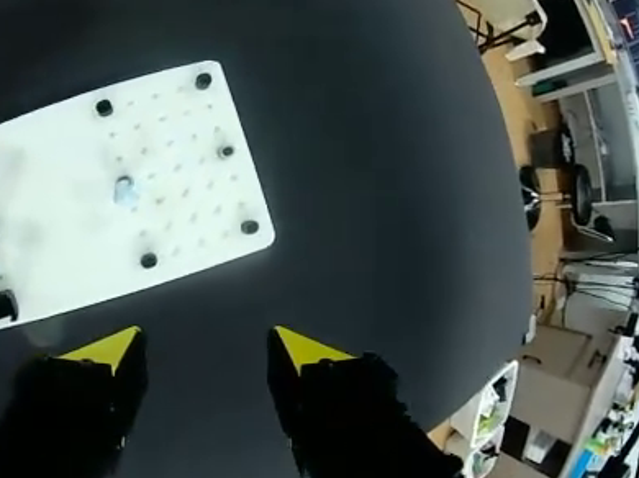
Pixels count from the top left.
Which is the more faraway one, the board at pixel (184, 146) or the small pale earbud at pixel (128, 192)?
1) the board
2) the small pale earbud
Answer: 1
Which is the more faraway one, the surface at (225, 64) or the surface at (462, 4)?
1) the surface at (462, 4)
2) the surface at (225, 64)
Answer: 1
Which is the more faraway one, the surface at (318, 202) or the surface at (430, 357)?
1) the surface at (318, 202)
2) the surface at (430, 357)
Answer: 2
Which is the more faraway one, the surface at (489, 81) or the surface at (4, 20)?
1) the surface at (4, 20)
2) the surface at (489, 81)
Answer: 2
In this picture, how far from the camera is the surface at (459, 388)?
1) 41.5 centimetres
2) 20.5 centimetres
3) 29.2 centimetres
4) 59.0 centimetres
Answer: 1
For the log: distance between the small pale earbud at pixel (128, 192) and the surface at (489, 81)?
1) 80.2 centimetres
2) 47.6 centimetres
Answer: 2
